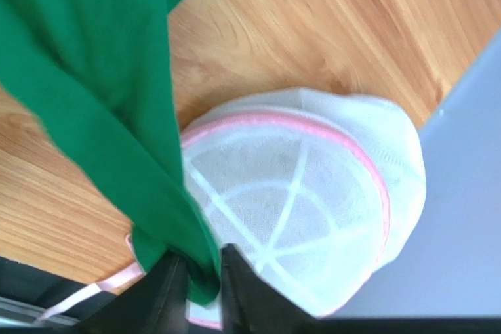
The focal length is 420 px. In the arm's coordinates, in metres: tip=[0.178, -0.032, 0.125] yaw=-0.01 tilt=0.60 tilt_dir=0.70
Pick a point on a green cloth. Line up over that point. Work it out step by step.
Green cloth: pixel (57, 21)
Spot straight below the gripper: (113, 141)
Error right in the image ≈ -0.024 m
Error up in the image ≈ 0.067 m
Image right, in the arm's axes = (cos(yaw), sin(yaw)) = (cos(-0.01), sin(-0.01)) = (1.000, -0.010)
Image up, in the arm's axes = (-sin(yaw), cos(yaw)) = (0.010, 1.000)
Move = error right × image right + error up × image up = -0.024 × (1.000, -0.010) + 0.067 × (0.010, 1.000) = (-0.023, 0.067) m
Goal = tip + move = (0.178, -0.032) + (-0.023, 0.067) = (0.155, 0.035) m
Distance to move = √((-0.023)² + 0.067²) = 0.071 m
Lined up before moving (within 0.02 m)? 0.071 ≥ 0.02, so no
